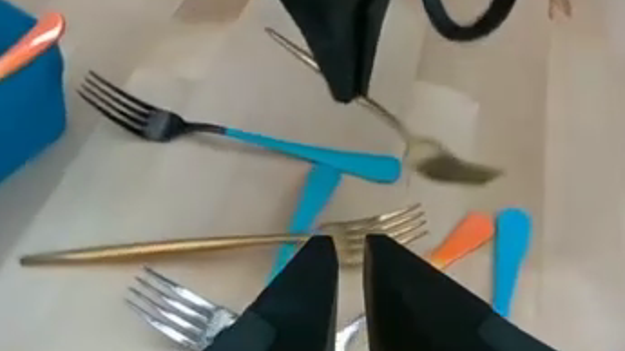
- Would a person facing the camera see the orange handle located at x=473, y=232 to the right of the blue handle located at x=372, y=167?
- No
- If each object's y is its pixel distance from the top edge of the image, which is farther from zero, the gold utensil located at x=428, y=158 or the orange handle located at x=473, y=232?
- The orange handle
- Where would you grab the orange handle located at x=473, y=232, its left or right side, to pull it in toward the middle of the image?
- Left
